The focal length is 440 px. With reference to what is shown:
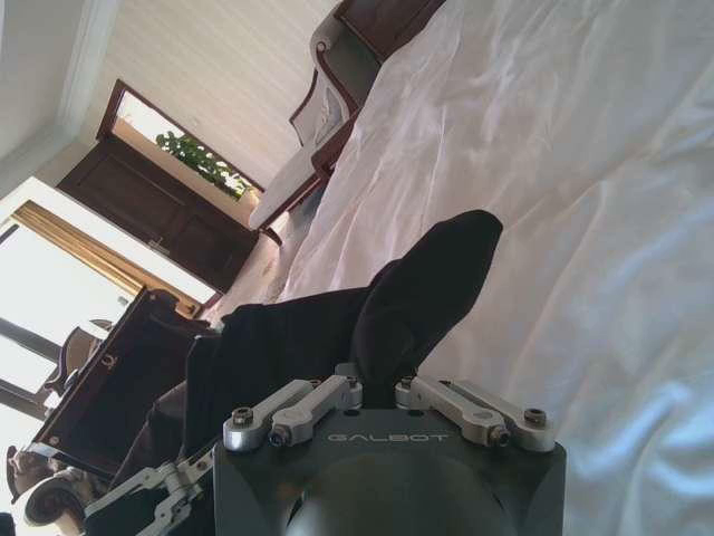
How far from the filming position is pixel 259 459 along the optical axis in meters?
0.111

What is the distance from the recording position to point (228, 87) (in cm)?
387.0

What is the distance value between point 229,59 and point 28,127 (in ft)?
6.670

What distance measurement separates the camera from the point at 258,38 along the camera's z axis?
11.426 ft

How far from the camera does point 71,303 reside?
4.801 metres

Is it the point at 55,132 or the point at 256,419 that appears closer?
the point at 256,419

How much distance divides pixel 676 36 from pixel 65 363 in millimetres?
4549

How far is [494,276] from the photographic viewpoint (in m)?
0.403

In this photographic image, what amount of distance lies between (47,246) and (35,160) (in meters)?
1.059

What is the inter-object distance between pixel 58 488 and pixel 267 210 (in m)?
2.511

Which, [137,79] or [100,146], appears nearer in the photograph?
[137,79]

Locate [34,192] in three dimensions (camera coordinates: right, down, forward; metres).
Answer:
(-3.234, -0.814, 4.403)

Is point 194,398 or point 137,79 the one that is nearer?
point 194,398

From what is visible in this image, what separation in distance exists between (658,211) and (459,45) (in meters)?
0.744

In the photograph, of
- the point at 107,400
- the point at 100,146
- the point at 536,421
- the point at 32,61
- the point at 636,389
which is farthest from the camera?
the point at 100,146

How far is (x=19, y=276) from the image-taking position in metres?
4.612

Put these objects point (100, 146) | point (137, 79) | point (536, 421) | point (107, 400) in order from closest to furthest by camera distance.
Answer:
point (536, 421)
point (107, 400)
point (137, 79)
point (100, 146)

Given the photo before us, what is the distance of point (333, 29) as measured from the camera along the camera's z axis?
2.750 m

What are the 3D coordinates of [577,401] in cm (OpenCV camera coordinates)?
(14.5, 8.3, 28.2)

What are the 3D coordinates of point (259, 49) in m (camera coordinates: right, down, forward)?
(-0.761, -1.820, 3.550)

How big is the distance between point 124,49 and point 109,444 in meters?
3.306

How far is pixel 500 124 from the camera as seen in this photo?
0.562m

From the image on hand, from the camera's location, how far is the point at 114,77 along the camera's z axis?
13.406 feet
